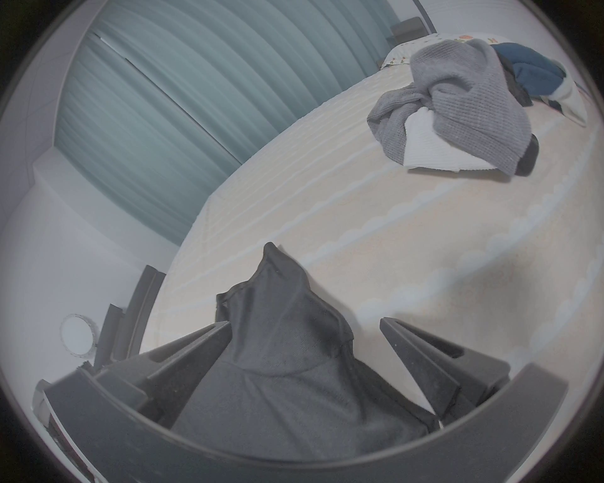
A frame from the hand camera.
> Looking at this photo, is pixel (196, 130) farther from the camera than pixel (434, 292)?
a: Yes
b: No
a
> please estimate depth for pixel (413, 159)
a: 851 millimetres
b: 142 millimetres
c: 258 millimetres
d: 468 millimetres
b
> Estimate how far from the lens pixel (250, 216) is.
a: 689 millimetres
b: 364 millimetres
b
